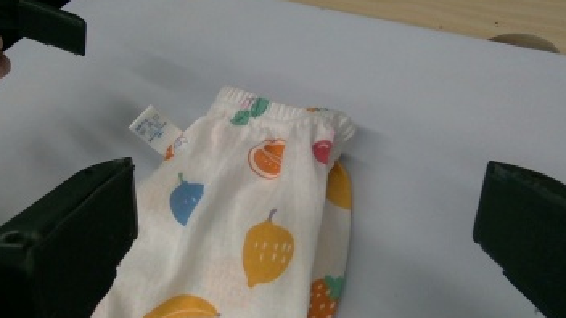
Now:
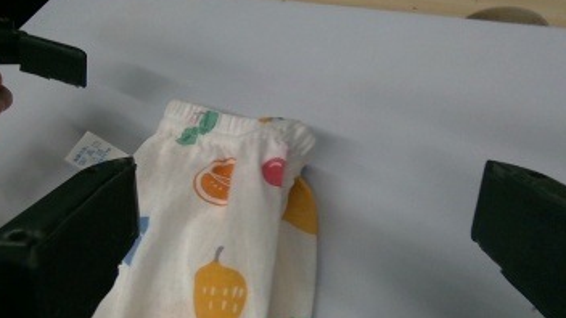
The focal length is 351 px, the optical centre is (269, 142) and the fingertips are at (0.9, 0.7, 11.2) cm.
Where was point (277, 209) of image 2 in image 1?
[324, 182]
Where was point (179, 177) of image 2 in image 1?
[232, 152]
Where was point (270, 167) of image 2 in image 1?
[319, 148]
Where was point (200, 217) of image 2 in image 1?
[250, 187]
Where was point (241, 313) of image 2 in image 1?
[288, 265]
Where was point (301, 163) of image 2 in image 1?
[342, 148]
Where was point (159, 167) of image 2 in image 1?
[213, 143]
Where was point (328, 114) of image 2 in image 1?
[364, 111]
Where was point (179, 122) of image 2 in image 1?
[232, 105]
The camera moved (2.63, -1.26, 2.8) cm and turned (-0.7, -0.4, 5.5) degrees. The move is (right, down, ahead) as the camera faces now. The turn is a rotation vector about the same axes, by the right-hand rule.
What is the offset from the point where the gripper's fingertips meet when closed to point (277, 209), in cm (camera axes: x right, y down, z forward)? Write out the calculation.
In image 1: (324, 182)
Lens distortion: small
With the camera's turn undone = (324, 182) rotated by (0.7, 0.4, -5.5) degrees = (330, 172)
Shift in x = 330 - 277 = 53 px
Pixels from centre = 330 - 269 = 61 px
Depth = (focal length * move right - pixels from centre * move ahead) / shift = (351 * 2.63 - 61 * 2.8) / 53 = (923.13 - 170.8) / 53 = 752.33 / 53 = 14.2 cm
Right of the camera = (x - centre x) * depth / focal length = (277 - 269) * 14.2 / 351 = 0.3 cm
Down from the camera = (y - centre y) * depth / focal length = (209 - 142) * 14.2 / 351 = 2.7 cm
Offset = (right, down, depth) - fingertips = (0.3, 2.7, 14.2) - (0.9, 0.7, 11.2) = (-0.6, 2.0, 3.0) cm
Is that point where the fingertips would close? no
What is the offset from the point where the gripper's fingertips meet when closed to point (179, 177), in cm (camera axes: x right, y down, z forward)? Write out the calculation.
In image 1: (232, 152)
Lens distortion: small
With the camera's turn undone = (232, 152) rotated by (0.7, 0.4, -5.5) degrees = (235, 151)
Shift in x = 235 - 179 = 56 px
Pixels from centre = 235 - 269 = -34 px
Depth = (focal length * move right - pixels from centre * move ahead) / shift = (351 * 2.63 - (-34) * 2.8) / 56 = (923.13 - (-95.2)) / 56 = 1018.33 / 56 = 18.2 cm
Right of the camera = (x - centre x) * depth / focal length = (179 - 269) * 18.2 / 351 = -4.7 cm
Down from the camera = (y - centre y) * depth / focal length = (177 - 142) * 18.2 / 351 = 1.8 cm
Offset = (right, down, depth) - fingertips = (-4.7, 1.8, 18.2) - (0.9, 0.7, 11.2) = (-5.6, 1.1, 7.0) cm
Is that point where the fingertips would close? no
